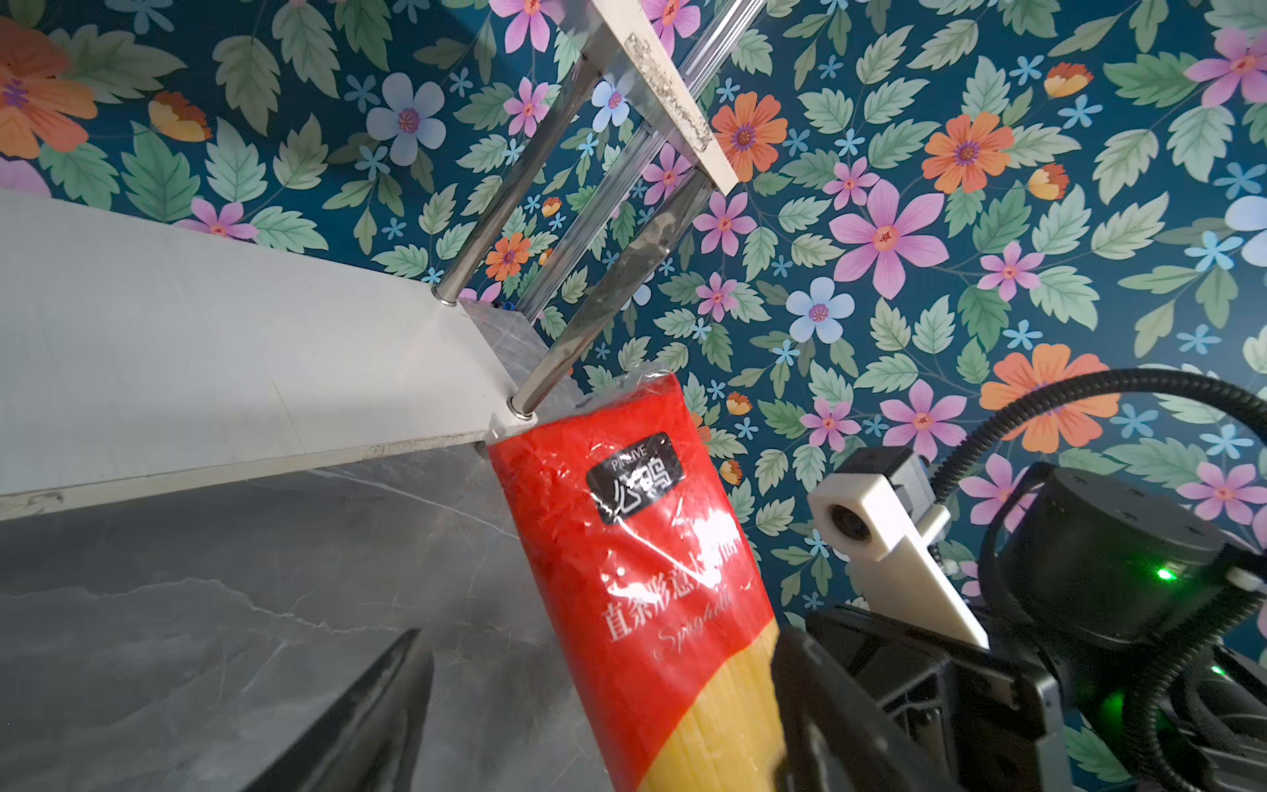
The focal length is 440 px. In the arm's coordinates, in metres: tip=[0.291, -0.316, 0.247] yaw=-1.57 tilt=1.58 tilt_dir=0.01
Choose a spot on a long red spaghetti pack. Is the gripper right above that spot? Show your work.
Long red spaghetti pack: pixel (635, 546)
Going straight down, the gripper lands: below the image
Gap right in the image ≈ 0.025 m
Gap up in the image ≈ 0.059 m
Image right, in the arm's axes = (cos(yaw), sin(yaw)) = (cos(-1.57), sin(-1.57)) = (0.001, -1.000)
Image up, in the arm's axes = (-sin(yaw), cos(yaw)) = (1.000, 0.001)
Move = gap right × image right + gap up × image up = 0.025 × (0.001, -1.000) + 0.059 × (1.000, 0.001) = (0.059, -0.025) m
New position = tip + move = (0.291, -0.316) + (0.059, -0.025) = (0.350, -0.341) m
Length of the move = √(0.059² + (-0.025)²) = 0.064 m
Lined up (within 0.02 m)? 0.064 ≥ 0.02, so no
